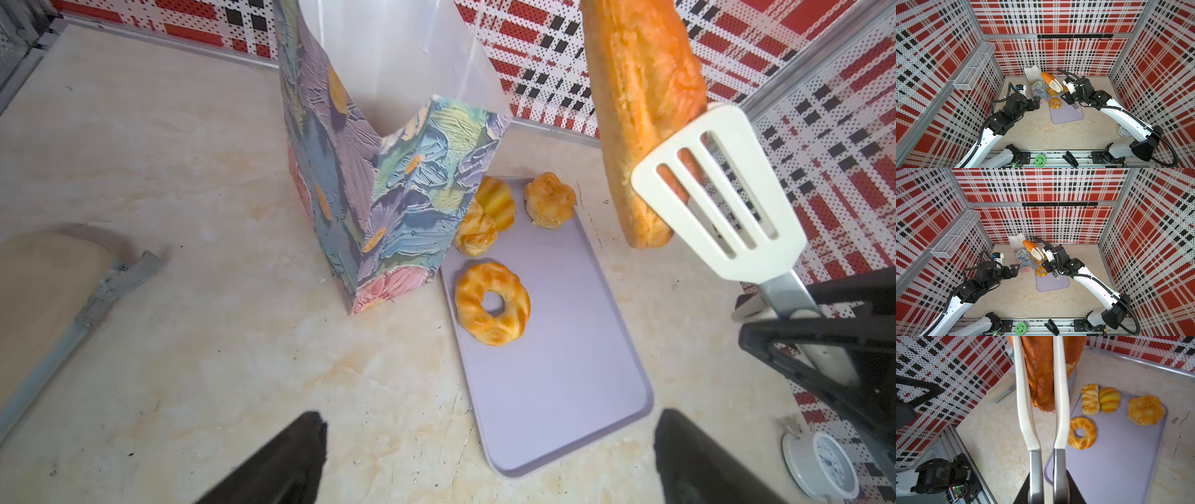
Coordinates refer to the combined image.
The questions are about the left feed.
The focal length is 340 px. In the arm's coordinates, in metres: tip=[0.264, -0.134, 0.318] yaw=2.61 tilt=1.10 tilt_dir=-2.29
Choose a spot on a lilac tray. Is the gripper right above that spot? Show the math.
Lilac tray: at (559, 384)
Spot straight below the gripper: (379, 473)
Error right in the image ≈ 0.213 m
Error up in the image ≈ 0.092 m
Image right, in the arm's axes = (cos(yaw), sin(yaw)) = (cos(2.61), sin(2.61)) = (-0.862, 0.507)
Image up, in the arm's axes = (-sin(yaw), cos(yaw)) = (-0.507, -0.862)
Move = error right · image right + error up · image up = 0.213 · (-0.862, 0.507) + 0.092 · (-0.507, -0.862) = (-0.230, 0.029) m
New position = tip + move = (0.264, -0.134) + (-0.230, 0.029) = (0.034, -0.105) m
Distance to move = √((-0.230)² + 0.029²) = 0.232 m
Lined up (within 0.02 m)? 0.232 ≥ 0.02, so no
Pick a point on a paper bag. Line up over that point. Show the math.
Paper bag: at (376, 159)
Spot straight below the gripper: (379, 473)
Error right in the image ≈ -0.048 m
Error up in the image ≈ 0.132 m
Image right, in the arm's axes = (cos(yaw), sin(yaw)) = (cos(2.61), sin(2.61)) = (-0.862, 0.507)
Image up, in the arm's axes = (-sin(yaw), cos(yaw)) = (-0.507, -0.862)
Move = error right · image right + error up · image up = -0.048 · (-0.862, 0.507) + 0.132 · (-0.507, -0.862) = (-0.026, -0.138) m
New position = tip + move = (0.264, -0.134) + (-0.026, -0.138) = (0.238, -0.272) m
Distance to move = √((-0.026)² + (-0.138)²) = 0.140 m
Lined up to begin with (within 0.02 m)? 0.140 ≥ 0.02, so no
